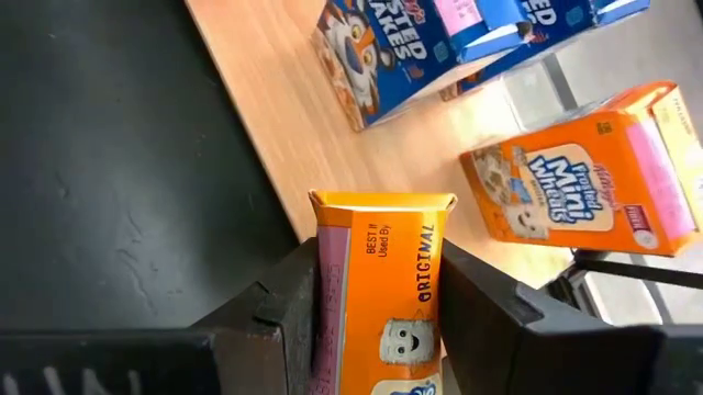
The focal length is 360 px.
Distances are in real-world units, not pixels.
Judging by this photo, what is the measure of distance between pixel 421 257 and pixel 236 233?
0.205 metres

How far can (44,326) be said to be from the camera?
0.224 meters

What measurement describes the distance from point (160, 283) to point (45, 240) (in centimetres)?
7.5

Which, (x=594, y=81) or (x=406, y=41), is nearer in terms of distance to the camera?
(x=406, y=41)

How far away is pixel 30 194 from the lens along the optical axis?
0.227 meters

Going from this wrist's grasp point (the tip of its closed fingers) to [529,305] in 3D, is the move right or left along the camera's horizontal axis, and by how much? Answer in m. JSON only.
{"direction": "right", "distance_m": 0.023}

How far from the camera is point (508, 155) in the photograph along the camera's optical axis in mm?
222

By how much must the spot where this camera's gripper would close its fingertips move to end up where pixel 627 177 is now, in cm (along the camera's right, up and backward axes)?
(11.7, 2.7, -5.3)

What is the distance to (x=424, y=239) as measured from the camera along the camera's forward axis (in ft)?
0.274

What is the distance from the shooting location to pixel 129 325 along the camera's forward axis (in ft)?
0.782

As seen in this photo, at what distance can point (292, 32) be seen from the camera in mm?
239

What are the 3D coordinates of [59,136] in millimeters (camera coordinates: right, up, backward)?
(-191, 39, -234)

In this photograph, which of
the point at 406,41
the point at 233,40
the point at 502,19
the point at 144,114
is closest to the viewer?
the point at 502,19

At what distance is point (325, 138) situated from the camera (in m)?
0.241

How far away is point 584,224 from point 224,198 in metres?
0.230

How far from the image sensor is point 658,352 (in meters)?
0.036

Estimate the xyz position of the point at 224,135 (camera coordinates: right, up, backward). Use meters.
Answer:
(-0.092, 0.044, -0.264)

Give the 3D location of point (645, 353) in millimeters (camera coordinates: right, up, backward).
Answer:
(31, -17, -37)

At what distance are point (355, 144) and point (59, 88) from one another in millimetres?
200

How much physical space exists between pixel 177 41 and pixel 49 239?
160 millimetres

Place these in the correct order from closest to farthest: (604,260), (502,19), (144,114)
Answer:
(502,19) < (144,114) < (604,260)

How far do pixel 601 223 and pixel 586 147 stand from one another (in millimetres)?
42

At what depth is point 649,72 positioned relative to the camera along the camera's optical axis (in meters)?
1.623

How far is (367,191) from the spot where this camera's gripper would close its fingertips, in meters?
0.139

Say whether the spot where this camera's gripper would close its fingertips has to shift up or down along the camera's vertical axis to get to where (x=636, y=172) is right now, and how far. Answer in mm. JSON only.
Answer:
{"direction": "up", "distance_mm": 29}

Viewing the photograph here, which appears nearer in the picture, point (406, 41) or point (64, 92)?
point (406, 41)

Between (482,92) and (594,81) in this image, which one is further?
(594,81)
